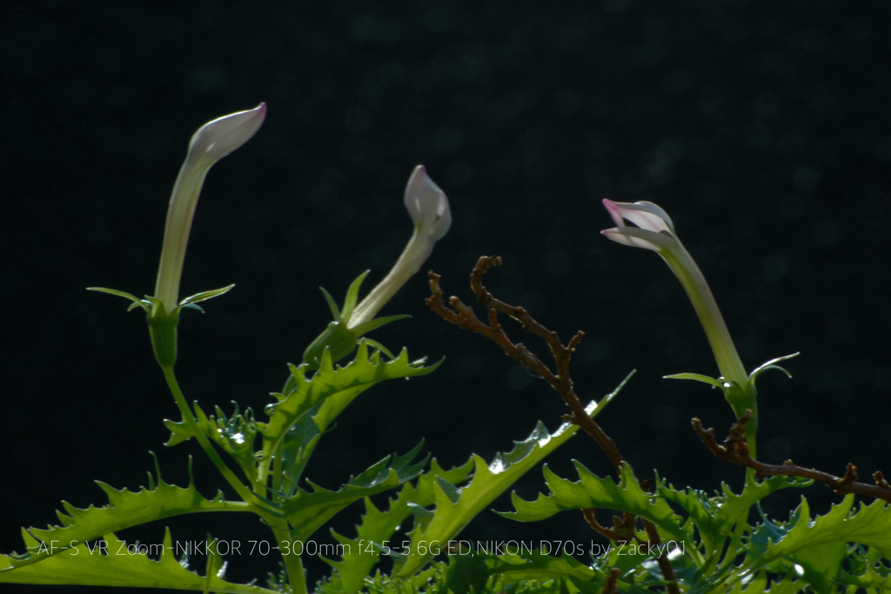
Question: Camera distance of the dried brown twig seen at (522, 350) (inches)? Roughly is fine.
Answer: Approximately 12 in.

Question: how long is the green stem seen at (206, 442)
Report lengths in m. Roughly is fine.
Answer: I'd guess 0.05 m.

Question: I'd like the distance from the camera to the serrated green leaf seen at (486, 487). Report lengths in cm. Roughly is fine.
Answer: Close to 34 cm.

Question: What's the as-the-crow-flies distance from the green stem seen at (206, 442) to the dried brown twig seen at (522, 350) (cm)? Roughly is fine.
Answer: My estimate is 10 cm.

